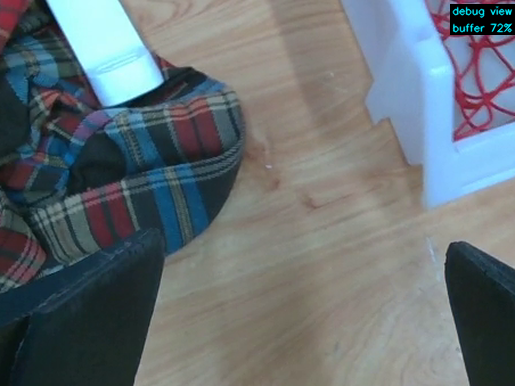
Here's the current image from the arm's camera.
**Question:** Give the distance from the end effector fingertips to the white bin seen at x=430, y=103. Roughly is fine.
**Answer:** roughly 74 millimetres

